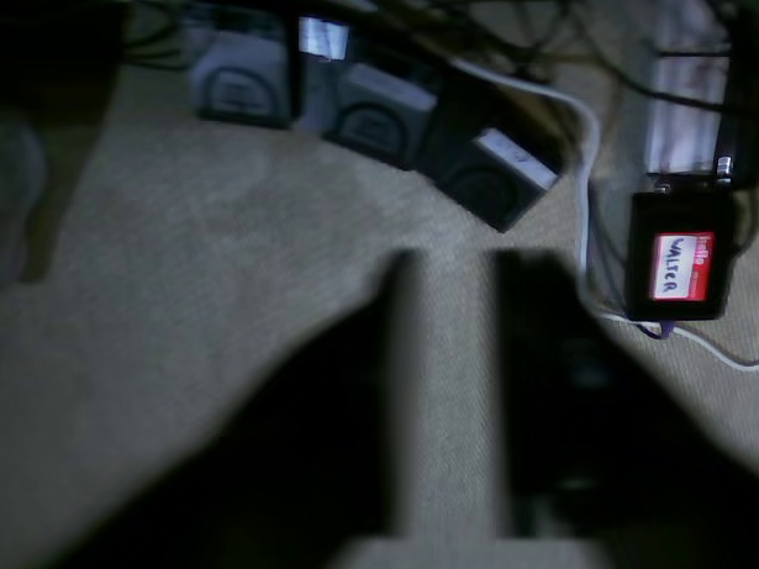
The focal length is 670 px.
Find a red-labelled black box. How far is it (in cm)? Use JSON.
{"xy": [685, 268], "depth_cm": 63.0}
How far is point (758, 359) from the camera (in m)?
0.767
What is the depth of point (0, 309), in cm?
77.1
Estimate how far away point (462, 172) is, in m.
0.636
